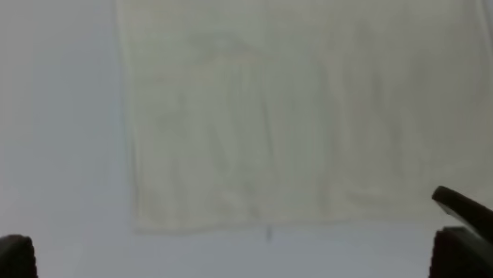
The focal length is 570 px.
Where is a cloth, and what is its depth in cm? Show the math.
Location: (312, 81)
Endpoints: (126, 71), (489, 36)
Size in pixels = sqrt((489 - 126)^2 + (71 - 36)^2) = 365 px
Real size: about 24.5 cm
Depth = focal length * real size / size in pixels = 570 * 24.5 / 365 = 38.3 cm
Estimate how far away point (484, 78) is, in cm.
38.3
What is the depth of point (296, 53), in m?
0.389
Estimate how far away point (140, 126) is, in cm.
39.1
